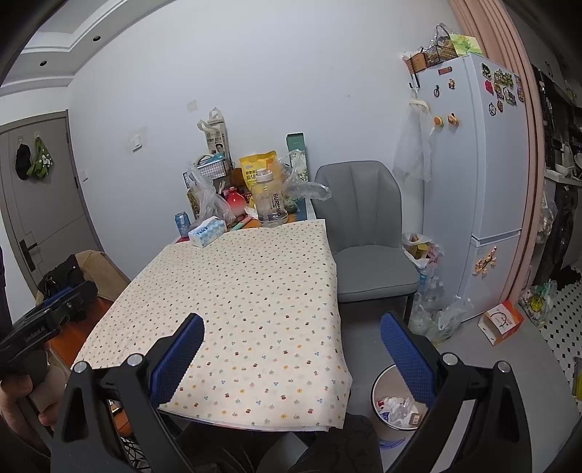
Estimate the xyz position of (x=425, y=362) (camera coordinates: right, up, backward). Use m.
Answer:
(0.053, -0.044, -0.068)

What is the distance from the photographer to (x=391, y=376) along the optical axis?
58.4cm

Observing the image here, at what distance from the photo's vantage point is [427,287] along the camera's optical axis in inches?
42.61

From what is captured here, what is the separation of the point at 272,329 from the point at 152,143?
1424mm

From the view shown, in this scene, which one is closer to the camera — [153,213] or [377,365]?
[377,365]

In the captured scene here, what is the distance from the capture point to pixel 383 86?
37.16 inches

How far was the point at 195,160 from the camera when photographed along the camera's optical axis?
119.7cm

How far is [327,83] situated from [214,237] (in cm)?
101.2

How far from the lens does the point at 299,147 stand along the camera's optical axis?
109.2 cm

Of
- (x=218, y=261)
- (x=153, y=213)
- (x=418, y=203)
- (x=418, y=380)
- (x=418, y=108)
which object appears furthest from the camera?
(x=153, y=213)

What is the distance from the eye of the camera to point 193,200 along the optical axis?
41.28 inches

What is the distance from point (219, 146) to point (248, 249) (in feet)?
2.372

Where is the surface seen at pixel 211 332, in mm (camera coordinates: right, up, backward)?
(-164, -171, -418)

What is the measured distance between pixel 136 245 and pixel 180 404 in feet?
5.392

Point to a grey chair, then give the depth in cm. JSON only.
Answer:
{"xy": [363, 226], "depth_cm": 118.7}

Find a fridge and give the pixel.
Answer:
(477, 174)

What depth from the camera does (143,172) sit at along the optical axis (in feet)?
4.026

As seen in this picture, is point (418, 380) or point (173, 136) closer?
point (418, 380)

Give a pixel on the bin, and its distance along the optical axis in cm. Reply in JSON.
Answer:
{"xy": [394, 409], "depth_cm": 60.1}

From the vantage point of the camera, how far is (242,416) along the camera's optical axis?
0.251 metres
